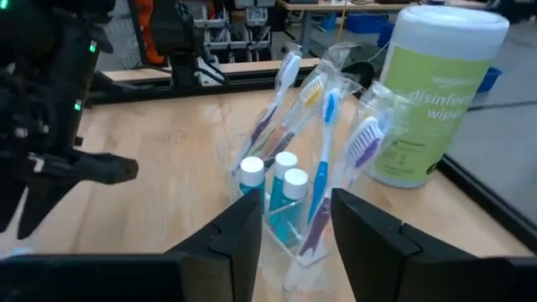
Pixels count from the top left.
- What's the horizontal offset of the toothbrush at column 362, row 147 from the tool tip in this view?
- Right: 42 mm
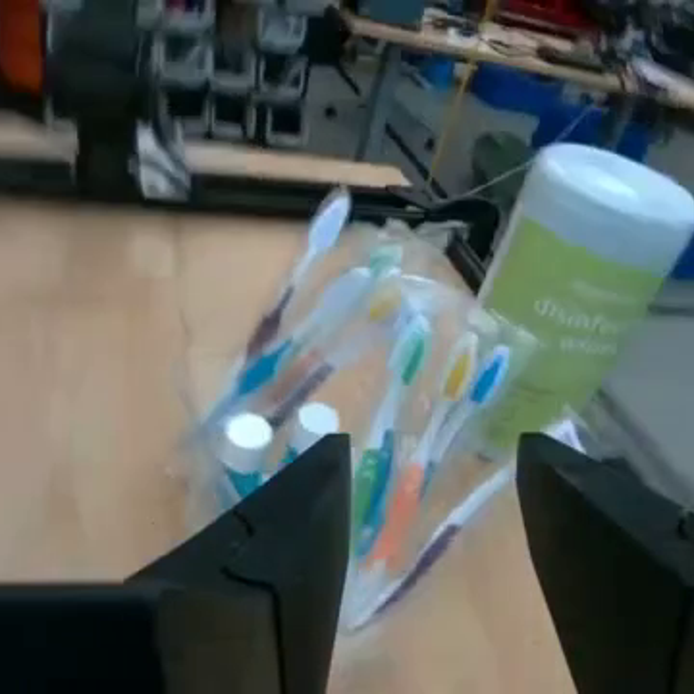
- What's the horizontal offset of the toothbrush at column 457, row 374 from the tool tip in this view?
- Right: 29 mm
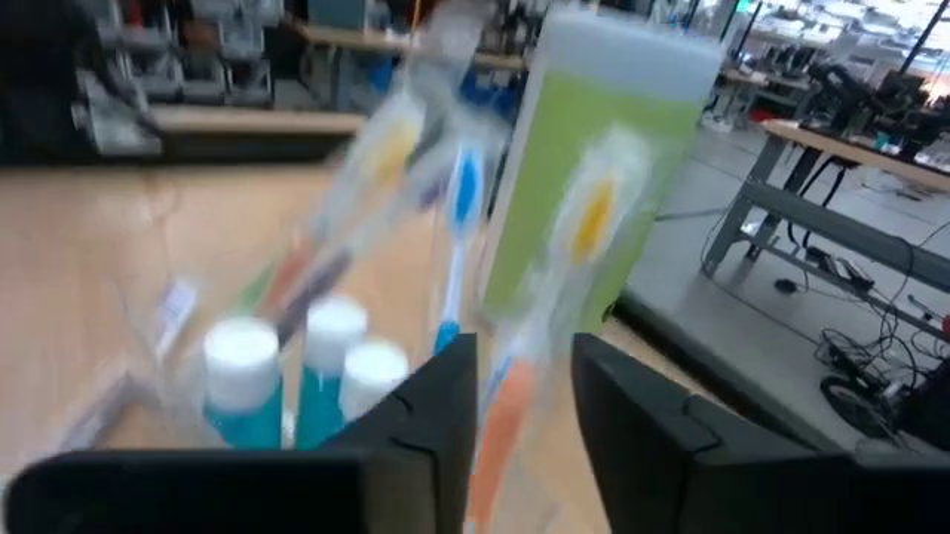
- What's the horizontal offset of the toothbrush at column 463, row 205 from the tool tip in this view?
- Left: 15 mm
